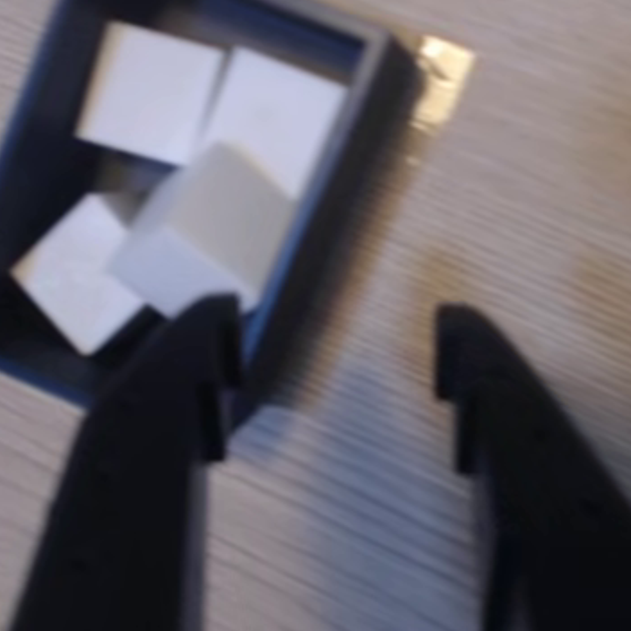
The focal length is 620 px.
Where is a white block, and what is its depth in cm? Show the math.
Position in the image: (153, 83)
Opposite edges: (91, 77), (207, 110)
Apparent span = √((207 − 91)² + (110 − 77)²) = 121 px
True span ≈ 3.4 cm
Distance = focal length × true span / apparent span = 620 × 3.4 / 121 = 17.4 cm
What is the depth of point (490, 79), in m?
0.173
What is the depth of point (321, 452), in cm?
18.1
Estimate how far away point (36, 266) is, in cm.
17.2
